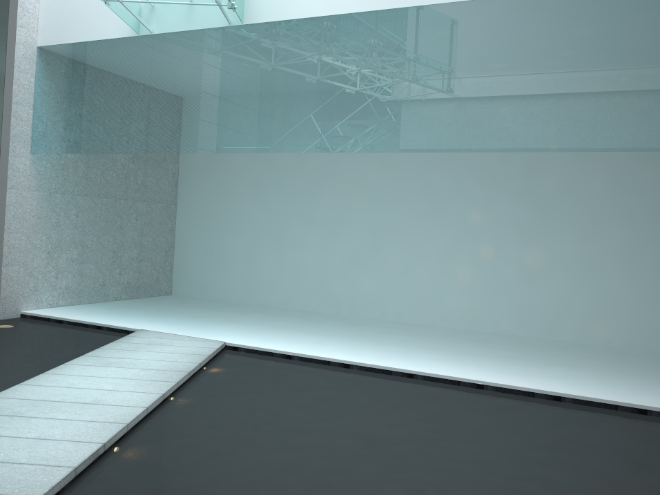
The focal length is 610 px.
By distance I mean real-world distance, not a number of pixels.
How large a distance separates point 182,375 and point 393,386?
1.39m

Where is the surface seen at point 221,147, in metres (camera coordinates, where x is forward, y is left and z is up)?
(5.13, 0.91, 0.84)

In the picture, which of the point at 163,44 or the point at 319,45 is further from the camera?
the point at 163,44

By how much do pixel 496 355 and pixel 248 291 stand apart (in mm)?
3526

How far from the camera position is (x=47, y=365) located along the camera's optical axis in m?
4.23

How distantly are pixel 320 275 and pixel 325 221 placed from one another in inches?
25.3

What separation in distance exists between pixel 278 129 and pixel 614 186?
3.39 m

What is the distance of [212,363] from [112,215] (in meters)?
3.31

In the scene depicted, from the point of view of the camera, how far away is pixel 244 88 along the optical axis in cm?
504

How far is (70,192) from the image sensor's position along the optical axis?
21.6ft

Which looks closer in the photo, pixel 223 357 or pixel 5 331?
pixel 223 357

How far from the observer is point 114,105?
563cm

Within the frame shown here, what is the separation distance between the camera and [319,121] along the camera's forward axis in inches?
187

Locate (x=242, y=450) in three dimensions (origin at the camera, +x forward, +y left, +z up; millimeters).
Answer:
(2839, 400, -929)

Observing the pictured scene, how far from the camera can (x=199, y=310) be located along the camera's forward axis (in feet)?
22.6

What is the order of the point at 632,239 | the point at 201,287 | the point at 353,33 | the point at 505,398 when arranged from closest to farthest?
1. the point at 505,398
2. the point at 353,33
3. the point at 632,239
4. the point at 201,287

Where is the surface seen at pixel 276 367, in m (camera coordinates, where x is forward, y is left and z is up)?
(4.54, 0.39, -0.88)

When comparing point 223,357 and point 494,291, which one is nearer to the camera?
point 223,357

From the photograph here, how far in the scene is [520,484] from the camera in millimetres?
2616

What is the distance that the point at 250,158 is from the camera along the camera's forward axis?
770cm

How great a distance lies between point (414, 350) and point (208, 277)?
361cm

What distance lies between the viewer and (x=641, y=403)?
385 centimetres

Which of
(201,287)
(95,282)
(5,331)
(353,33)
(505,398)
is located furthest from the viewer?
(201,287)
